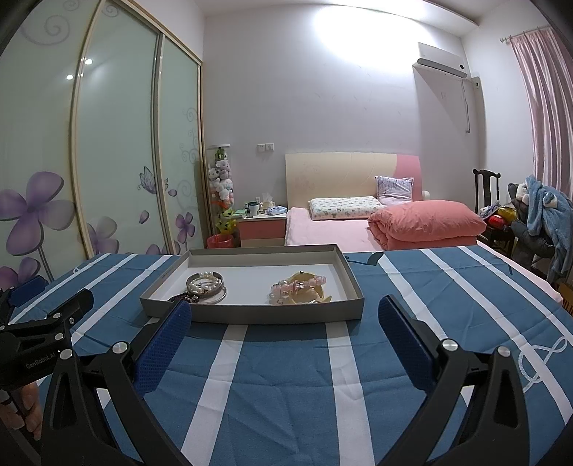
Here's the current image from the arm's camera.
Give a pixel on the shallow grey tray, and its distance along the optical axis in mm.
column 255, row 313, 273 mm
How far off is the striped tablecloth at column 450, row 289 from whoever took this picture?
roughly 305 mm
